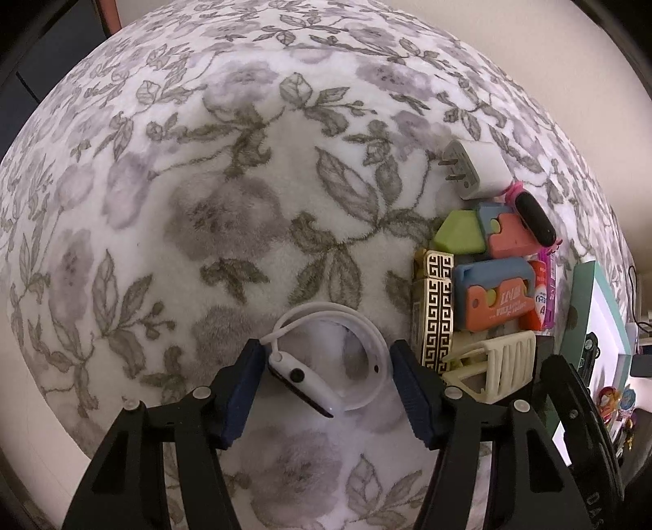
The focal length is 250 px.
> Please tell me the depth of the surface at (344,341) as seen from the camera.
about 5.0 inches
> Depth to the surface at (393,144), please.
about 6.0 inches
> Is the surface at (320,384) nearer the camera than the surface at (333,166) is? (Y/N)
Y
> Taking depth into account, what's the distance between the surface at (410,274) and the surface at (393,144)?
about 3.6 inches
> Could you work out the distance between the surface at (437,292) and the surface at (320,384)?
about 3.0 inches
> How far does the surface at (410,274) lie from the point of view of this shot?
about 5.5 inches
